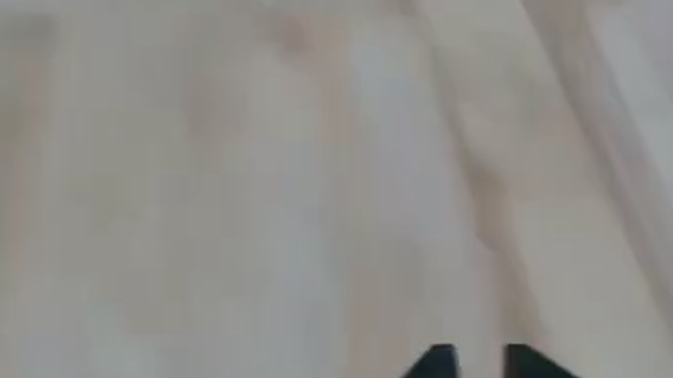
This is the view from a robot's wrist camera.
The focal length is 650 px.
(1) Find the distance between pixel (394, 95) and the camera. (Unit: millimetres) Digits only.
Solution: 247
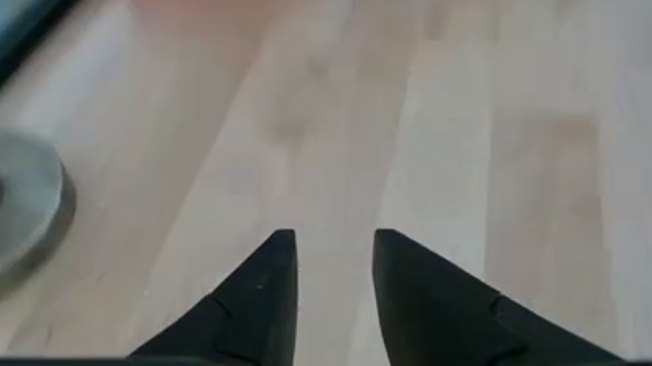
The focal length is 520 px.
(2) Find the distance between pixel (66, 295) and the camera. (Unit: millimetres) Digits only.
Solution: 228
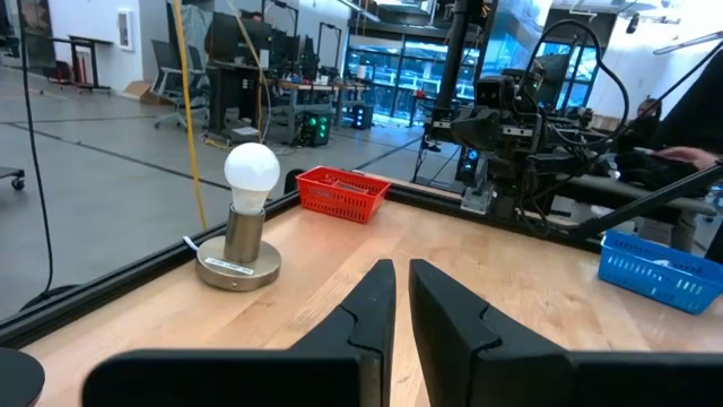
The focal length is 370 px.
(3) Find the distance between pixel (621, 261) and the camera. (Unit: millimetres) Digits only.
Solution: 545
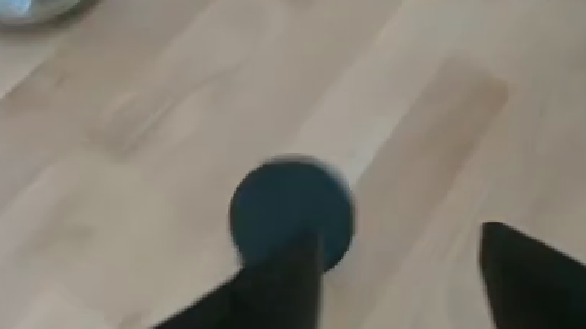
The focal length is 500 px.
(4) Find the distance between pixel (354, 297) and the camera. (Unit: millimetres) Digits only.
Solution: 267
